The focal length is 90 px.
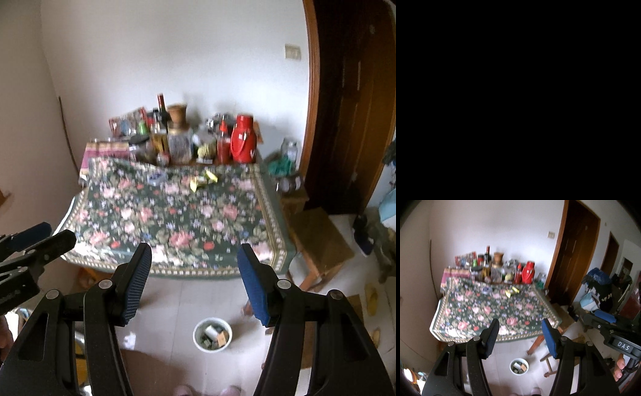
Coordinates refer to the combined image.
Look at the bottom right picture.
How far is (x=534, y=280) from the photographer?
1.232 metres

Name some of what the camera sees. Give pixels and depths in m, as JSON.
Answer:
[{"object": "white bin", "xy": [519, 366], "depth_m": 0.753}, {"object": "table leg", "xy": [534, 345], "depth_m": 0.769}, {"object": "yellow wrapper", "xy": [515, 290], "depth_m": 0.676}, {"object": "red flask", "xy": [528, 273], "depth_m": 0.736}]

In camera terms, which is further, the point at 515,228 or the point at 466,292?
the point at 515,228

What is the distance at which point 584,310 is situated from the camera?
55.82 inches

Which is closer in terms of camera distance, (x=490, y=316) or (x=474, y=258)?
(x=490, y=316)

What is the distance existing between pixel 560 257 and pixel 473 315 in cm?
204.4

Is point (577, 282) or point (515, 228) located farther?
point (577, 282)

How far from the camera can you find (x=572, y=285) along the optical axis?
172.0 centimetres

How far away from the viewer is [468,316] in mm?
442

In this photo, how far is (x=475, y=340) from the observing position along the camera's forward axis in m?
0.071

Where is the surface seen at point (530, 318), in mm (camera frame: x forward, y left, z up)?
(502, -55, -116)

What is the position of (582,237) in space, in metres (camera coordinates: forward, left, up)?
(1.191, -1.169, 1.135)

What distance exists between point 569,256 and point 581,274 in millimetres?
477

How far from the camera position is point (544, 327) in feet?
0.349

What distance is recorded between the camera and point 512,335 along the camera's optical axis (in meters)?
0.445

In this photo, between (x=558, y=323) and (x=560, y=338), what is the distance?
48.9 centimetres

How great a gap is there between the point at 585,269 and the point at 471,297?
1789 mm

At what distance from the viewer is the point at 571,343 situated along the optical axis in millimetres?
66
